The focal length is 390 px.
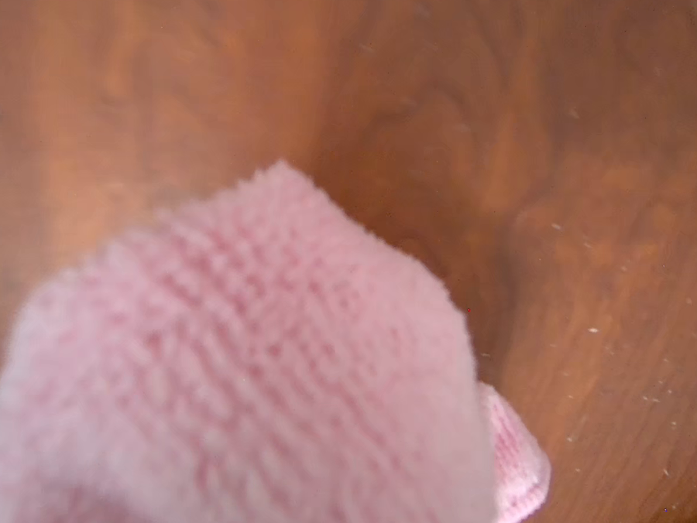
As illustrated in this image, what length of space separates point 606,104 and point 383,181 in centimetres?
6.7

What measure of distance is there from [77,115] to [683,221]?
0.637 ft

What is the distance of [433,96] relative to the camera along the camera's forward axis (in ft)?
0.383

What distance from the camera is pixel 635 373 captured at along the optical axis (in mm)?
152

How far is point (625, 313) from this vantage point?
0.142 metres

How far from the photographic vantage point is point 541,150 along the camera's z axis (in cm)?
12.2

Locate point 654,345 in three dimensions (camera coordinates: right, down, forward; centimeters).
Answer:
(10.9, 2.8, 14.7)

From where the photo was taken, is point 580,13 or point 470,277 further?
point 470,277

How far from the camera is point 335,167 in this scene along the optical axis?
0.408ft

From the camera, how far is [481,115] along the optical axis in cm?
11.9

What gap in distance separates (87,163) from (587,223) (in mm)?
164

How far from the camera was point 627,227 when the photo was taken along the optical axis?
0.430 feet

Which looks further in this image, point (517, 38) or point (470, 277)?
point (470, 277)

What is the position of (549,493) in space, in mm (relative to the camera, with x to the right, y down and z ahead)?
(85, 92, 175)

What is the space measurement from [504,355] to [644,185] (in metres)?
0.068

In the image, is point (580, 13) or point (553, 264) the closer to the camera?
point (580, 13)

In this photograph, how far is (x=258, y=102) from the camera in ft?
0.386

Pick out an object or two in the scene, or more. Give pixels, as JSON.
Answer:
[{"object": "pink cloth", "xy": [240, 393]}]
